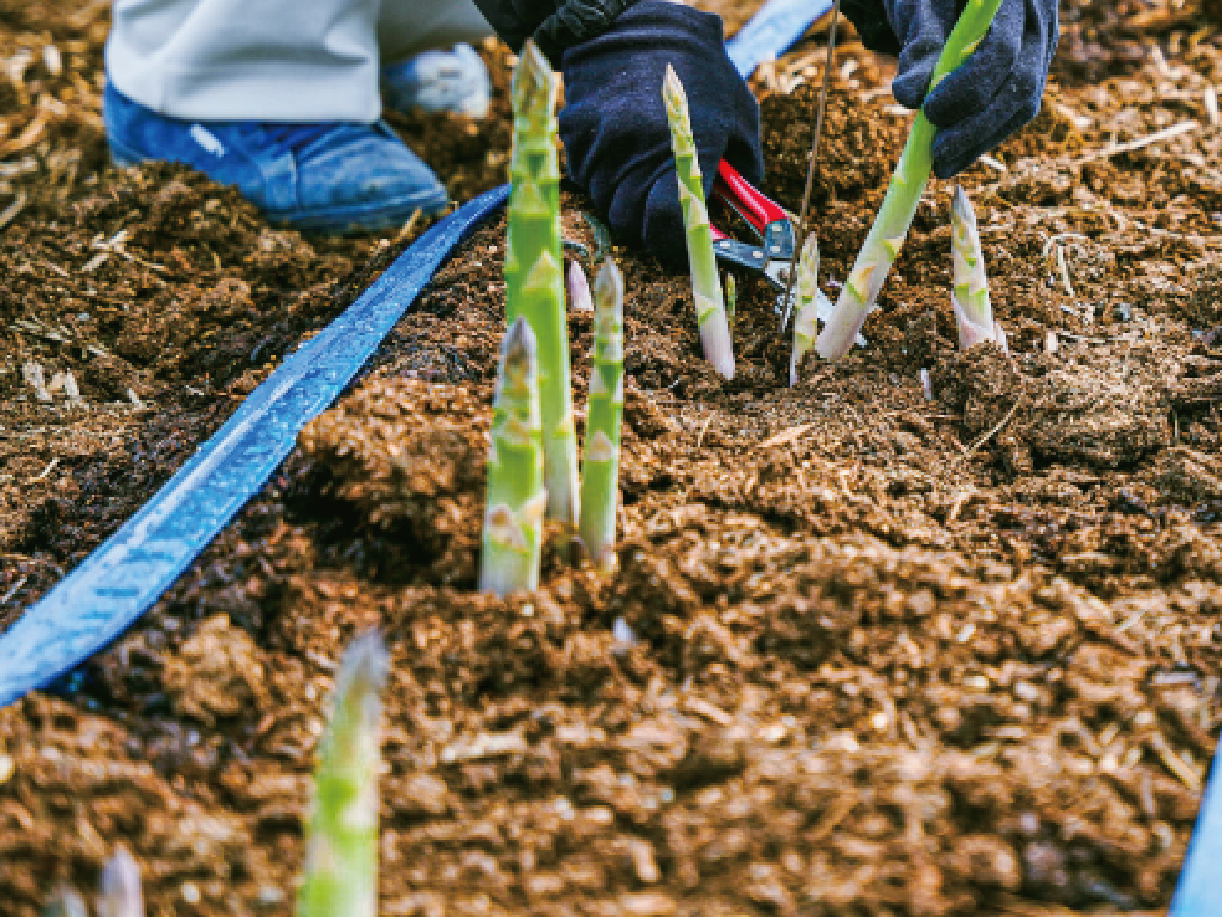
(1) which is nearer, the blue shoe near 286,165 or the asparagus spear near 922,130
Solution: asparagus spear
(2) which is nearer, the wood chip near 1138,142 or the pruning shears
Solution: pruning shears
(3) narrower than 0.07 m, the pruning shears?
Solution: Yes.
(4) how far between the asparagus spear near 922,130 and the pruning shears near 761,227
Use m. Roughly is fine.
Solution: 0.15
